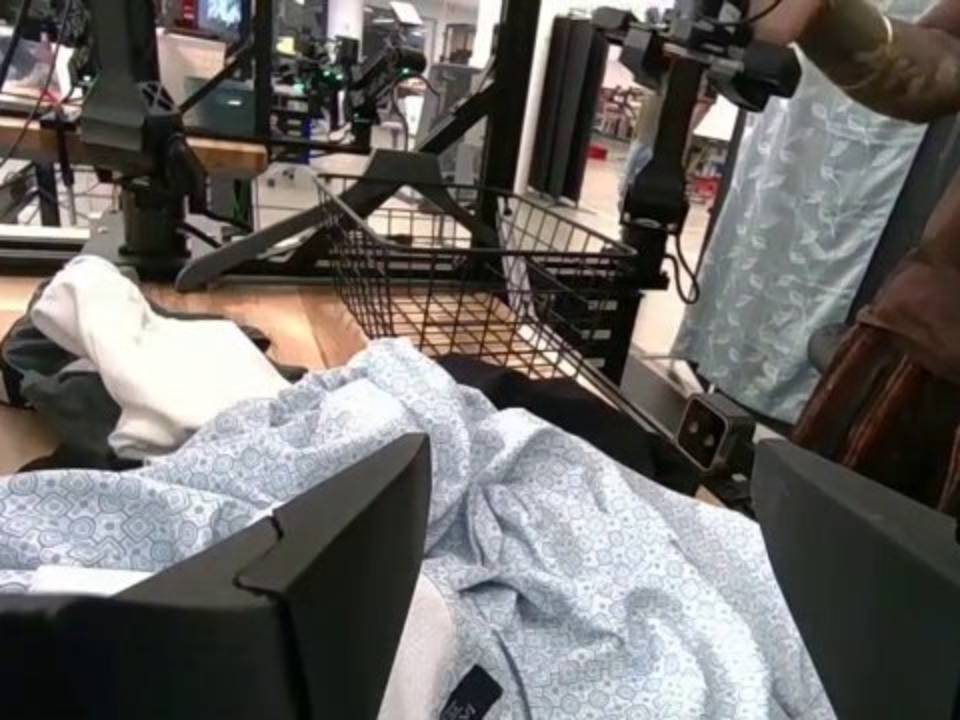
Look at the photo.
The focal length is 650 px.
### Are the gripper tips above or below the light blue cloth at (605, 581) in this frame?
above

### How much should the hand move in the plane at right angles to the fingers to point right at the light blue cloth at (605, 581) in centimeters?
right: 1.8; down: 12.9

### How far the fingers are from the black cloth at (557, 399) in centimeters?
38.6

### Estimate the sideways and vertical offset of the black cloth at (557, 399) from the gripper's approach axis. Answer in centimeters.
right: 0.1; down: 13.8

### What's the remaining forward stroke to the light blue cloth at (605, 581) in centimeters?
13.6

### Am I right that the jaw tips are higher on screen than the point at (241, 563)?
yes

